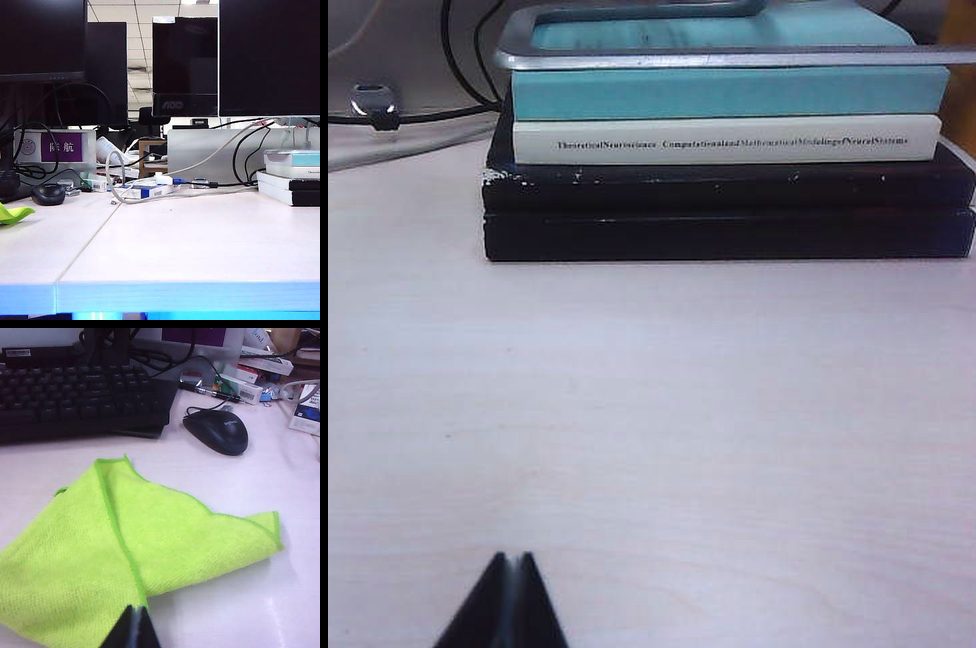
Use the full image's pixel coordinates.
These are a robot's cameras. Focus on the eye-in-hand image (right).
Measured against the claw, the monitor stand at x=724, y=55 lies right.
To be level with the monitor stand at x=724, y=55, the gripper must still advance 32.6 centimetres.
